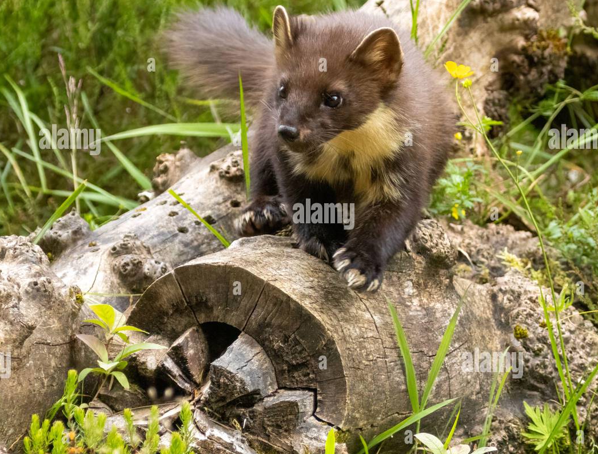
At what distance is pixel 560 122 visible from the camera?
579 centimetres

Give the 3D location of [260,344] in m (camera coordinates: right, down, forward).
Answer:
(-0.14, 0.41, 2.76)

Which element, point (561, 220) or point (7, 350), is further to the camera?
point (561, 220)

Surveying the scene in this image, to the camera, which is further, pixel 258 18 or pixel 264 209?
pixel 258 18

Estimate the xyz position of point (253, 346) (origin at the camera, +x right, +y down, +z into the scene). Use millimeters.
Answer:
(-160, 418, 2759)

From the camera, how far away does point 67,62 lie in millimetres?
5306

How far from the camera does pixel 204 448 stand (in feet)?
8.34

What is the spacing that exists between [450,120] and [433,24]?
103 cm

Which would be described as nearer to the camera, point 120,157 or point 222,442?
point 222,442

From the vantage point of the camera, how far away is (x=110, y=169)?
5399 millimetres

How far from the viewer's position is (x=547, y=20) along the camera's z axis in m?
4.99

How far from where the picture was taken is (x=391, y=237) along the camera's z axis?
3.22m

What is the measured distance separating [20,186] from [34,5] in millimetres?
1186

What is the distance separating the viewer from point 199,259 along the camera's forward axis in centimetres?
289

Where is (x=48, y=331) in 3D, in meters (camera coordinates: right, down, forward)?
(-0.87, 0.36, 2.75)

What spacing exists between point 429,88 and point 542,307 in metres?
1.13

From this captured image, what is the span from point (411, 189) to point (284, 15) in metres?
0.91

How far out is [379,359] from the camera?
285 centimetres

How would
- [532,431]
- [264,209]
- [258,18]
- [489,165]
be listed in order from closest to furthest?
[532,431] < [264,209] < [489,165] < [258,18]

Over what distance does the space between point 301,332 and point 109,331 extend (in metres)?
0.68

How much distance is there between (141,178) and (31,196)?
76cm

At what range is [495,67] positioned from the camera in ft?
15.7

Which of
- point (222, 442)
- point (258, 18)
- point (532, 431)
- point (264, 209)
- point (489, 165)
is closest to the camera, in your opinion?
point (222, 442)
